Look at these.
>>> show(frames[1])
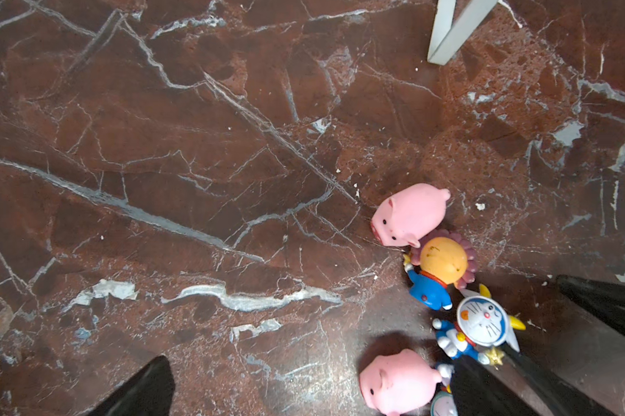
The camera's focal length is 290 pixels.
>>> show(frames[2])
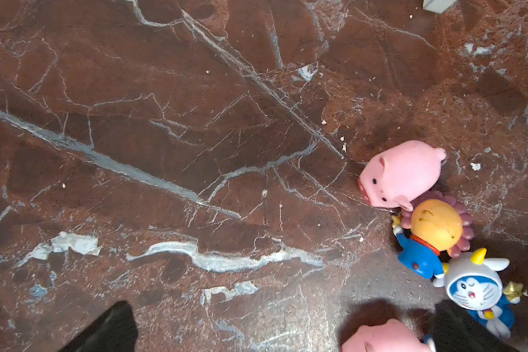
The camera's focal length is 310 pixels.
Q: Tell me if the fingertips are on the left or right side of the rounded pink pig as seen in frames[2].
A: left
